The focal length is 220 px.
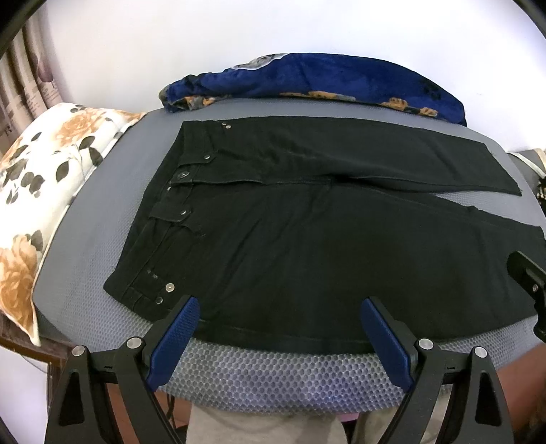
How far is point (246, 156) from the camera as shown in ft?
1.05

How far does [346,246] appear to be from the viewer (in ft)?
0.73

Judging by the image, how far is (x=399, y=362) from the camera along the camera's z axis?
0.196 ft

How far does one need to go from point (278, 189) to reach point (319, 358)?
0.635 ft

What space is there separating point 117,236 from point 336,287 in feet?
0.98

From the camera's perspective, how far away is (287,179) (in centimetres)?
27.7

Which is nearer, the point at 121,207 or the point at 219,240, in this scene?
the point at 219,240

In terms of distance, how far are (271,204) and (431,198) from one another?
229 millimetres

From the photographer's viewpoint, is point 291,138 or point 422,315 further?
point 291,138

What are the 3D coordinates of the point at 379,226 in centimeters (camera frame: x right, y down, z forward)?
(12.3, 0.4, 23.6)

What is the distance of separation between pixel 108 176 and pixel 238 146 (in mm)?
291

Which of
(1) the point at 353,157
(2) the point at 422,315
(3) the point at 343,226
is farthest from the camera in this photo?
(1) the point at 353,157

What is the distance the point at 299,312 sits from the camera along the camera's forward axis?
185mm

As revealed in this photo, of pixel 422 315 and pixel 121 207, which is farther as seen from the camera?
pixel 121 207

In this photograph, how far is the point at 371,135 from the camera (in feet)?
1.17

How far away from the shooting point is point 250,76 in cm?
42.0

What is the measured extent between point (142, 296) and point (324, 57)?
548 mm

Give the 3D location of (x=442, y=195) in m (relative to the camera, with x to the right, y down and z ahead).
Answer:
(0.262, -0.046, 0.269)

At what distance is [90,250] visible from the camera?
25.7 cm

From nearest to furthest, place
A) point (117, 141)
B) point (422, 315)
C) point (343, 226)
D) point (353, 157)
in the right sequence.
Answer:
1. point (422, 315)
2. point (343, 226)
3. point (353, 157)
4. point (117, 141)

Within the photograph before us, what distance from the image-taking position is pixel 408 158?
1.033 ft

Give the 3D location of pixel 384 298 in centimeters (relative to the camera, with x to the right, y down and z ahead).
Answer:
(10.8, 7.3, 18.6)

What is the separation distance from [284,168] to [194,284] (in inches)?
7.03
